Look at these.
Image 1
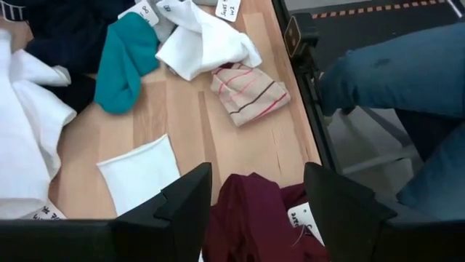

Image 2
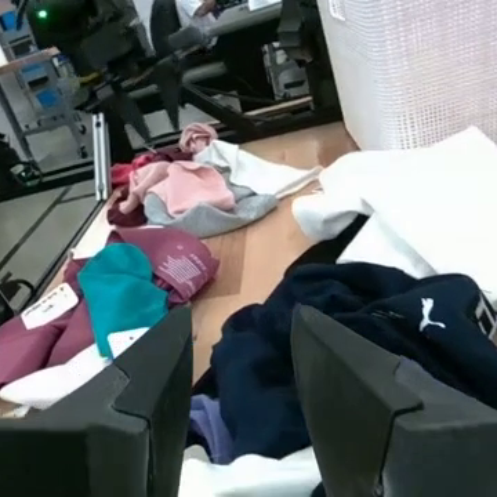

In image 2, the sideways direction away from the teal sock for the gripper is right.
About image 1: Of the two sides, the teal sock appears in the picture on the left.
